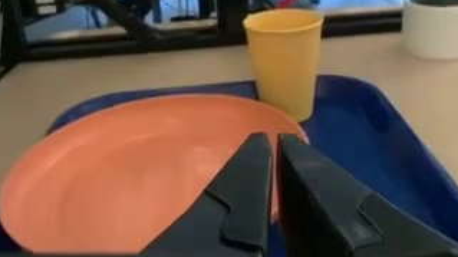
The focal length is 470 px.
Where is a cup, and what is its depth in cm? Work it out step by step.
Pixel: (279, 52)
Endpoints: (252, 60), (316, 66)
Apparent span = √((316 - 252)² + (66 - 60)²) = 64 px
Real span ≈ 6.5 cm
Depth = focal length × real span / apparent span = 470 × 6.5 / 64 = 47.7 cm
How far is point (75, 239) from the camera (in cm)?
33.1
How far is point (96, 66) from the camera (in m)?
0.71
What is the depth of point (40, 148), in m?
0.40
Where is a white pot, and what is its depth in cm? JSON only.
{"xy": [438, 26], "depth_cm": 63.3}
